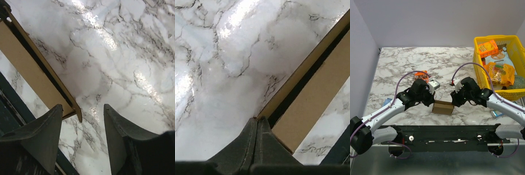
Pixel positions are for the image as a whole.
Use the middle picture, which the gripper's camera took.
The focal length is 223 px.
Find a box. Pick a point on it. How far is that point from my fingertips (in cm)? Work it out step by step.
Where the fingertips would meet: at (258, 123), depth ≈ 14.9 cm
Box: at (323, 84), depth ≈ 16.5 cm
Ahead = object depth − fingertip depth = 16.5 − 14.9 = 1.6 cm
Right of the fingertips ≈ 4.8 cm
Down from the fingertips ≈ -2.7 cm
Total distance = √(ahead² + right² + down²) = √(1.6² + 4.8² + (-2.7)²) = 5.7 cm
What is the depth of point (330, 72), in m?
0.169
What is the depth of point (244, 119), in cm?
25.6
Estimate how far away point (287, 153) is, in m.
0.087
